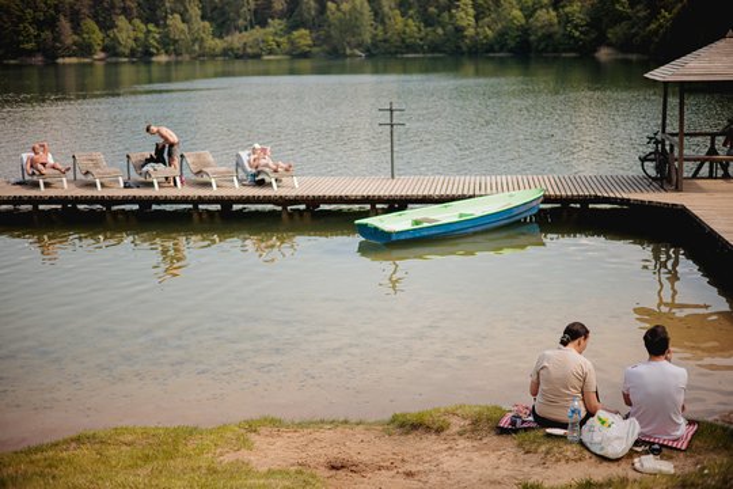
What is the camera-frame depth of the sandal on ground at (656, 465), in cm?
881.2
